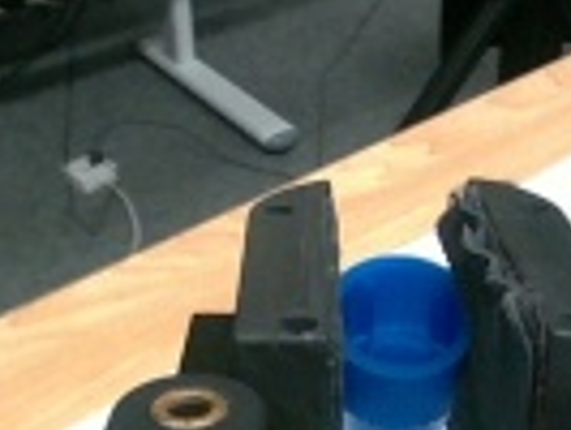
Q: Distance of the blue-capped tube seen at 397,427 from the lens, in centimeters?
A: ~8.9 centimeters.
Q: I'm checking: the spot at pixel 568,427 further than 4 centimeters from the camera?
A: Yes.
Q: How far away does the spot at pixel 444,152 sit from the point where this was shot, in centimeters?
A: ~52.7 centimeters.
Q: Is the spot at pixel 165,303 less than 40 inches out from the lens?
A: Yes.
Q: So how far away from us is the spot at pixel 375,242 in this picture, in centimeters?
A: ~46.0 centimeters.
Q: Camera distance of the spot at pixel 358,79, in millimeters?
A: ~1911 millimeters.
